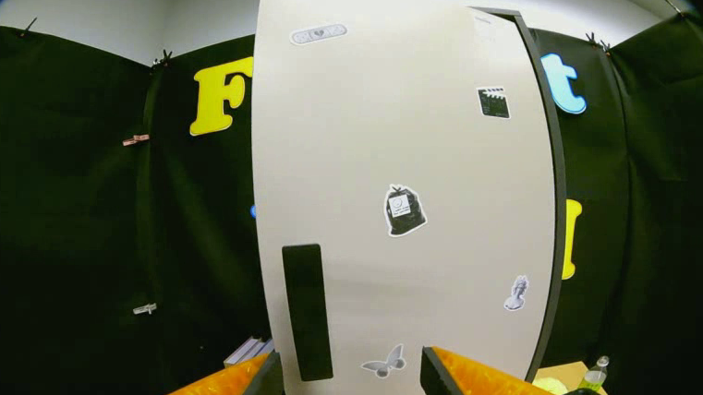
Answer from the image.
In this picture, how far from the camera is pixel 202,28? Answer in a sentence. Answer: It's 89.7 cm away.
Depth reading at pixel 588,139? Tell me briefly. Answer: 72.1 cm from the camera.
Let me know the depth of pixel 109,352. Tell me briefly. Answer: 57.1 cm from the camera.
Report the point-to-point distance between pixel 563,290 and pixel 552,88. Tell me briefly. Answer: Straight line: 72.3 cm.
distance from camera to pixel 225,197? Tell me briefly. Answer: About 85.2 cm from the camera.
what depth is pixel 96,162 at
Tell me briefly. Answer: About 68.6 cm.
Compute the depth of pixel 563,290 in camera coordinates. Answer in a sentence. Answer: It's roughly 73.1 cm from the lens.
